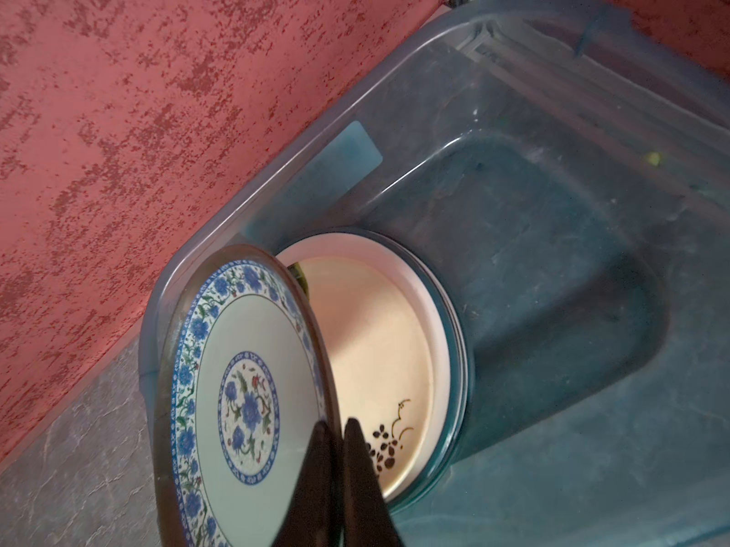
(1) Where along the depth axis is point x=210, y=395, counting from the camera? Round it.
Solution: 16 centimeters
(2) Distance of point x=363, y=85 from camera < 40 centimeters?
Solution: Yes
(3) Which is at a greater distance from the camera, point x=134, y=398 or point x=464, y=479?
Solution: Point x=134, y=398
